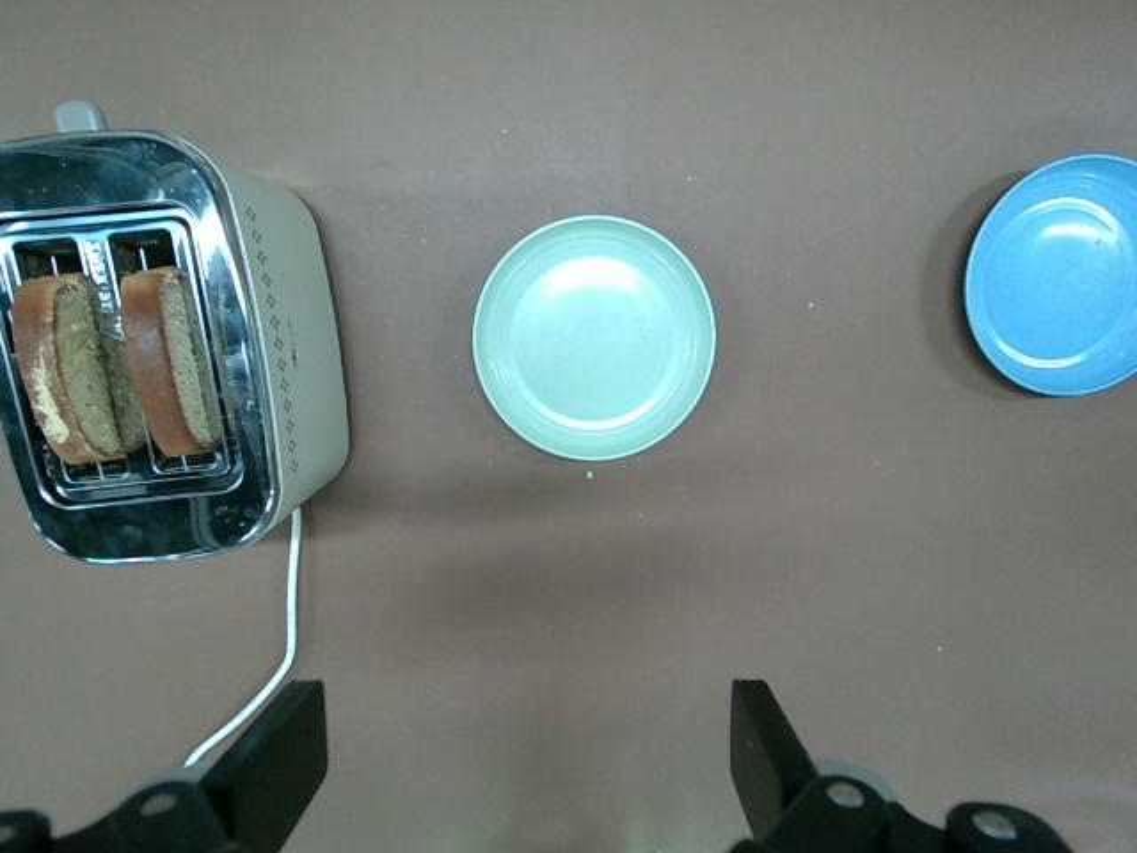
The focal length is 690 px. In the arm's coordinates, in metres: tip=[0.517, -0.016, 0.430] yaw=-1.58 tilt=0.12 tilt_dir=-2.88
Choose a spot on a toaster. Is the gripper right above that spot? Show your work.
Toaster: at (294, 356)
Going straight down, the gripper lands at: (545, 406)
Error right in the picture ≈ -0.165 m
Error up in the picture ≈ 0.056 m
Picture right, in the arm's axes = (cos(yaw), sin(yaw)) = (cos(-1.58), sin(-1.58)) = (-0.009, -1.000)
Picture up, in the arm's axes = (-sin(yaw), cos(yaw)) = (1.000, -0.009)
Move = error right * picture right + error up * picture up = -0.165 * (-0.009, -1.000) + 0.056 * (1.000, -0.009) = (0.057, 0.164) m
Goal = tip + move = (0.517, -0.016) + (0.057, 0.164) = (0.574, 0.148) m
Length of the move = sqrt(0.057^2 + 0.164^2) = 0.174 m
Lined up (within 0.02 m)? 0.174 >= 0.02, so no
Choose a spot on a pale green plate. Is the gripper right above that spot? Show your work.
Pale green plate: at (596, 338)
Going straight down, the gripper lands at: (545, 406)
Error right in the picture ≈ 0.043 m
Error up in the picture ≈ 0.056 m
Picture right, in the arm's axes = (cos(yaw), sin(yaw)) = (cos(-1.58), sin(-1.58)) = (-0.009, -1.000)
Picture up, in the arm's axes = (-sin(yaw), cos(yaw)) = (1.000, -0.009)
Move = error right * picture right + error up * picture up = 0.043 * (-0.009, -1.000) + 0.056 * (1.000, -0.009) = (0.056, -0.044) m
Goal = tip + move = (0.517, -0.016) + (0.056, -0.044) = (0.573, -0.060) m
Length of the move = sqrt(0.056^2 + (-0.044)^2) = 0.071 m
Lined up (within 0.02 m)? 0.071 >= 0.02, so no
